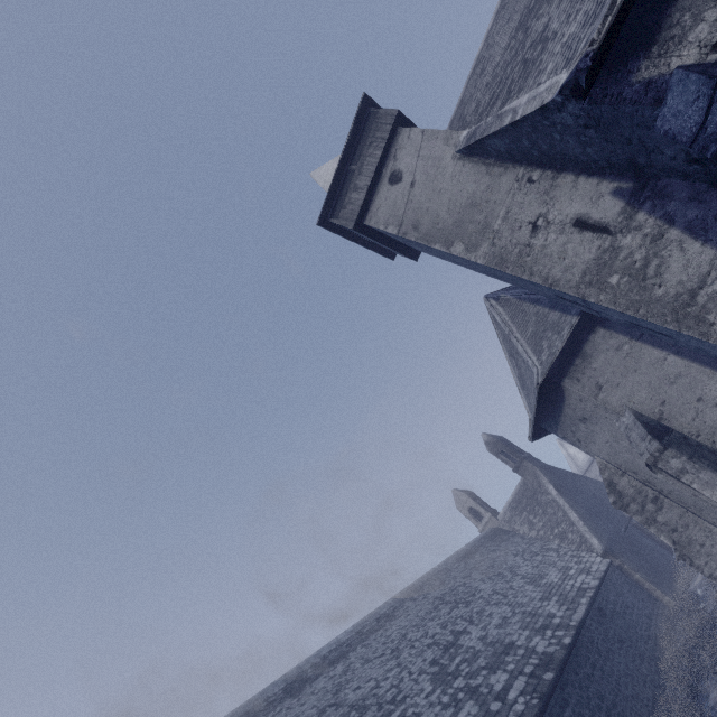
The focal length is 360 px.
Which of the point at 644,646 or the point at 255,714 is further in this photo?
the point at 644,646

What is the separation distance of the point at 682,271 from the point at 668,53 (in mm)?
3395

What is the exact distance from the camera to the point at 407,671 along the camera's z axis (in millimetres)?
12492

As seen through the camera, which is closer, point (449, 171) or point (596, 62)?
point (596, 62)

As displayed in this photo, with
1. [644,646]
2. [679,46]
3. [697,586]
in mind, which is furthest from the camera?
[697,586]

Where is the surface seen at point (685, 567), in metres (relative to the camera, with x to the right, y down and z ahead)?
(15.98, 10.23, 17.55)

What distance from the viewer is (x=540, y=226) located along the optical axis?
8086 millimetres

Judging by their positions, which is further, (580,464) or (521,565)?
(580,464)

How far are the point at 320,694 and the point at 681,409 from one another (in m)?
14.6

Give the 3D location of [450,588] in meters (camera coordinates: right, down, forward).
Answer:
(4.78, 11.90, 18.53)

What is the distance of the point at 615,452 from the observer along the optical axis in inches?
456

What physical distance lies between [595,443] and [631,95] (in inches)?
412

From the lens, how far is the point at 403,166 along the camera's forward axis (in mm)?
10984

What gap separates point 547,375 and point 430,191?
22.4 ft

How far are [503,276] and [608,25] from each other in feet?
18.3

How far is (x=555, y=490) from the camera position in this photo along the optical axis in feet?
75.3

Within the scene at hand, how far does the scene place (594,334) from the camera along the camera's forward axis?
10.8 m

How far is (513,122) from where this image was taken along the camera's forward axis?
6.82 m

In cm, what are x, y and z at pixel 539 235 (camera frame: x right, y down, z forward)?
(408, -277, 809)

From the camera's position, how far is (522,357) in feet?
42.3

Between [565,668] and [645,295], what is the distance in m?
11.8

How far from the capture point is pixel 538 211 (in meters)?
8.15

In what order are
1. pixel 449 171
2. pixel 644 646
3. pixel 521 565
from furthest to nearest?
1. pixel 521 565
2. pixel 644 646
3. pixel 449 171
